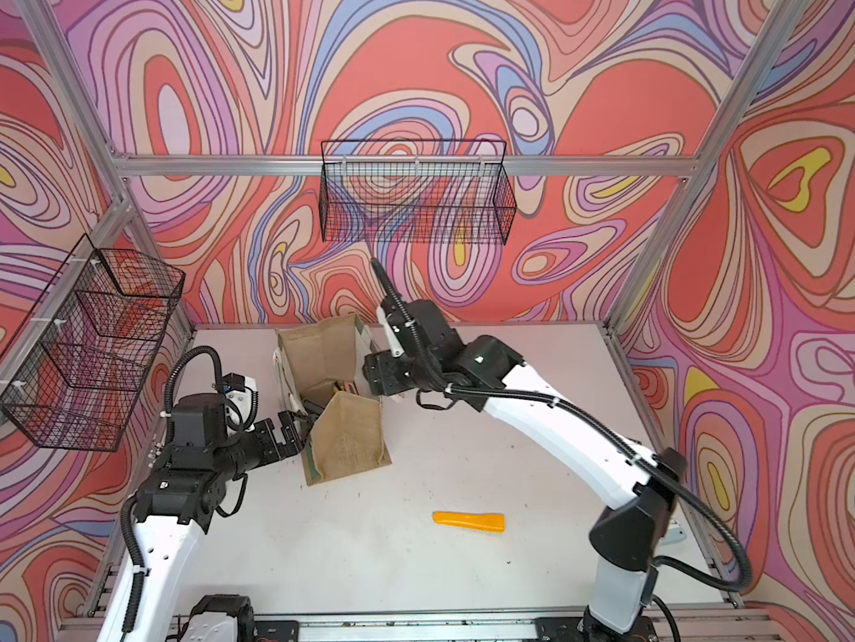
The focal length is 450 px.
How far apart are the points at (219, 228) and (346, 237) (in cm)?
29.5
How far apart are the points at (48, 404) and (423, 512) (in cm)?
68.6
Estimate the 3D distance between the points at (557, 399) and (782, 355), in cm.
53.5
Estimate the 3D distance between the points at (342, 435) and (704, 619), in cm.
73.0
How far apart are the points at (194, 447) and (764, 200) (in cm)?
100.1
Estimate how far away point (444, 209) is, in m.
1.017
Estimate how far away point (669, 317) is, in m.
1.030
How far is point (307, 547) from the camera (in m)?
0.873
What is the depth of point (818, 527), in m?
0.679
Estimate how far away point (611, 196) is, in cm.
98.5
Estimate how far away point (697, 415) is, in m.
0.942
